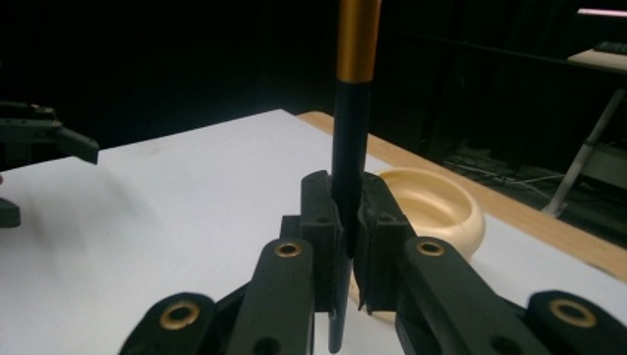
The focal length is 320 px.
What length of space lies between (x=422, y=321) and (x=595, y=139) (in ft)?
5.478

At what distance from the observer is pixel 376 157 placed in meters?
0.548

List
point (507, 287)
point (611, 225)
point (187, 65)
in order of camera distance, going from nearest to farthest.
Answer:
point (507, 287), point (187, 65), point (611, 225)

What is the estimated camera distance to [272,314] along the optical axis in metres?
0.052

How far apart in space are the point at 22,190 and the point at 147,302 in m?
0.252

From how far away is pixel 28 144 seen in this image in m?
0.299

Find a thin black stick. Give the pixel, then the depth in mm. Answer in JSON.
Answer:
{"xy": [351, 148], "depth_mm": 83}

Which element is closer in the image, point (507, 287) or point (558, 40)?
point (507, 287)

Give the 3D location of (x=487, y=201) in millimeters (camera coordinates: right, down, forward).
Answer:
(249, 35, 457)

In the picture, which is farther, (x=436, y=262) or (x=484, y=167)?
(x=484, y=167)

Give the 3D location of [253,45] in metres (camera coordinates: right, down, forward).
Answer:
(-0.219, -0.489, 1.186)

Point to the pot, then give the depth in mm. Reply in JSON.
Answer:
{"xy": [435, 201], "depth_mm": 289}

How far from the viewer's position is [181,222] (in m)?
0.352

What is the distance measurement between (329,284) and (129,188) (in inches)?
15.54

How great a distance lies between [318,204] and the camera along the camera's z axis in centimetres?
8.5

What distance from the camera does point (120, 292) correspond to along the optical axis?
27.3 centimetres

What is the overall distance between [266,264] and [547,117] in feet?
7.064

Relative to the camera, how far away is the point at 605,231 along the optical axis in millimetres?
1516

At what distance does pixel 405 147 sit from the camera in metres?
1.657
